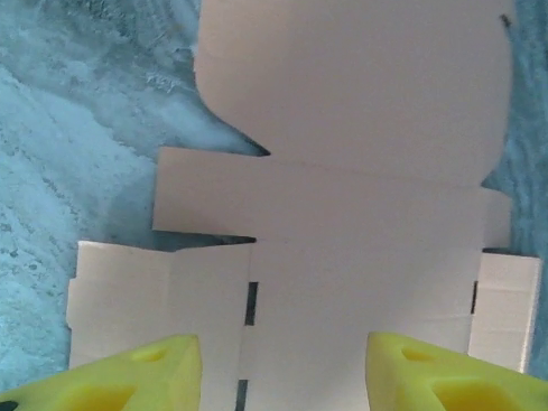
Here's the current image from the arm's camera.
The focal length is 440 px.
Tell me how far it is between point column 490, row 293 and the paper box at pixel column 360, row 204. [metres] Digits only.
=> 0.108
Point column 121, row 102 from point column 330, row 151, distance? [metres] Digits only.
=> 0.103
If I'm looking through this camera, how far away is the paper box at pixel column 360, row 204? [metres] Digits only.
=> 0.236
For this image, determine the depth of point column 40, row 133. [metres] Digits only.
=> 0.163
